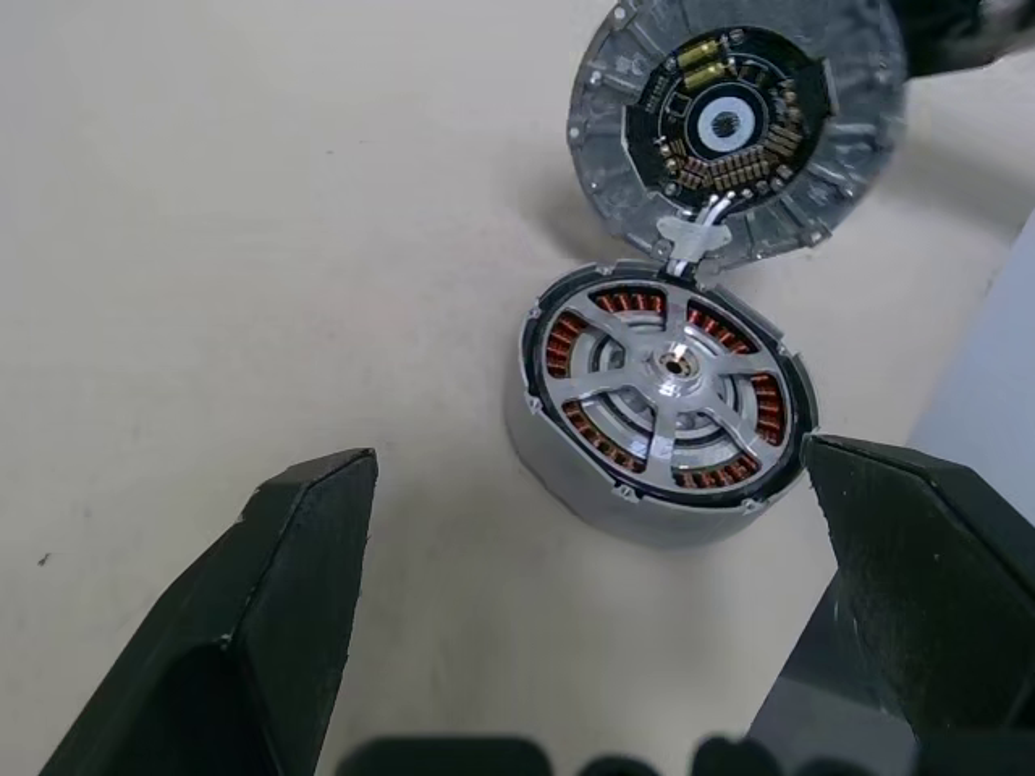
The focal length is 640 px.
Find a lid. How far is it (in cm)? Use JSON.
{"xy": [735, 125], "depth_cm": 18.6}
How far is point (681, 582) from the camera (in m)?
0.166
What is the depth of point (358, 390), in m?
0.178
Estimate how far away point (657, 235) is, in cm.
20.3
